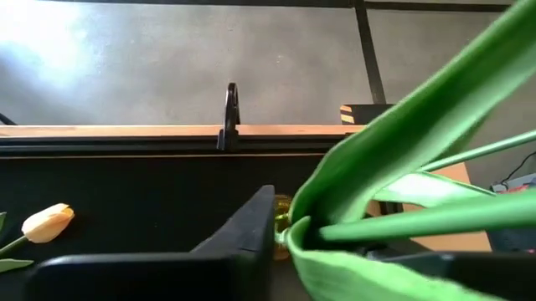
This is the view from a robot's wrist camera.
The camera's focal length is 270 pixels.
Q: Which is the closer of the two, the cream tulip or the long leaf at [408, 136]?
A: long leaf
Q: Would a 2cm slot accommodate the cream tulip widthwise?
A: No
Q: What distance is there between the cream tulip at [43, 226] and the stem at [21, 239] (centimeters)? Number only.
A: 4.0
